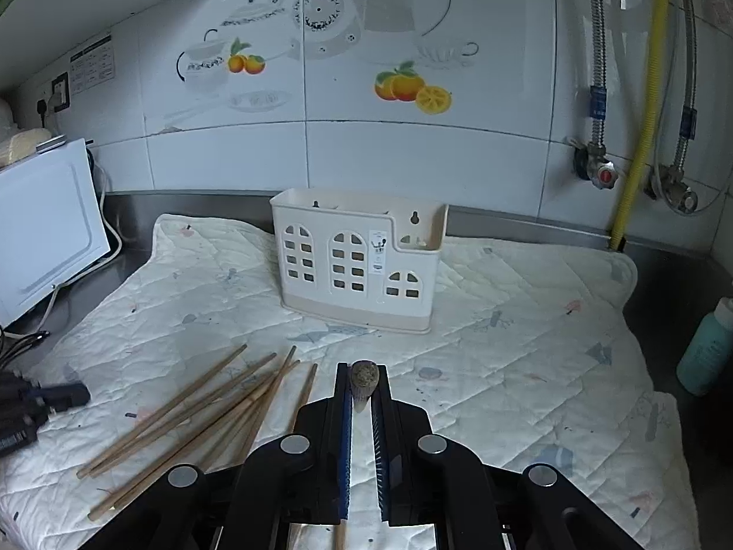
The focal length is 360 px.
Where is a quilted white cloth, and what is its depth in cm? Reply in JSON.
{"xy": [527, 368], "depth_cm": 35.8}
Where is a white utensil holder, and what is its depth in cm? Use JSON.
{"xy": [358, 258], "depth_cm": 38.7}
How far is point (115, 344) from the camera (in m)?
0.39
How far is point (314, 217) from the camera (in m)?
0.38
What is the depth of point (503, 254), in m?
0.45
